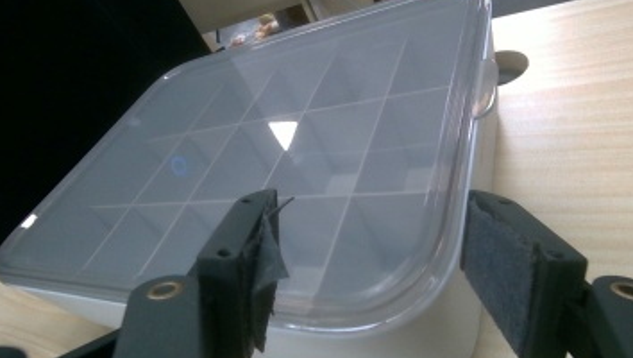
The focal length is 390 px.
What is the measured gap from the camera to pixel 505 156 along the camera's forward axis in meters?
0.25

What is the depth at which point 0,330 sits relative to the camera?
0.40 m

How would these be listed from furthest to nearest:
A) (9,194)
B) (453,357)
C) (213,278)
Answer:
(9,194) > (453,357) > (213,278)

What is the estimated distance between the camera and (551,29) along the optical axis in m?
0.30

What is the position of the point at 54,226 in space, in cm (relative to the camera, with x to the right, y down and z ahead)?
(-19.0, 3.5, 28.9)

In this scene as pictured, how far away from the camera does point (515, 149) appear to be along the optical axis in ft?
0.81

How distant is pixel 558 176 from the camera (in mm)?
219

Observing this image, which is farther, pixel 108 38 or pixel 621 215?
pixel 108 38

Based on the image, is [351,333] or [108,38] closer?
[351,333]

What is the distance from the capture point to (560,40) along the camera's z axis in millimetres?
291

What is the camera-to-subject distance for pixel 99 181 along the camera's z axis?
1.050 ft

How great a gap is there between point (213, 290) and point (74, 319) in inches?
14.14

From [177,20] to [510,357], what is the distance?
44.16 inches

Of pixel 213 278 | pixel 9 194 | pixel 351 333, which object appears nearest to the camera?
pixel 213 278

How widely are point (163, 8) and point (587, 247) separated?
110.5 centimetres

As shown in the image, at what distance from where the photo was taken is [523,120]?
0.26 meters

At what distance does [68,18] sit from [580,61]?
100.9cm

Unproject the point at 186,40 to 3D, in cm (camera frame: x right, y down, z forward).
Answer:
(-35.2, -37.8, 108.9)

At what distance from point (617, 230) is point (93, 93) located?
41.15 inches

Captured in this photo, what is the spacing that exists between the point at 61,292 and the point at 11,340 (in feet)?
0.74

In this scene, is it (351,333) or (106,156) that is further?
(106,156)

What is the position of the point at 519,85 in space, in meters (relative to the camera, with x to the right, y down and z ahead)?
(0.151, -0.070, 0.283)

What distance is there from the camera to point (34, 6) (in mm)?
859
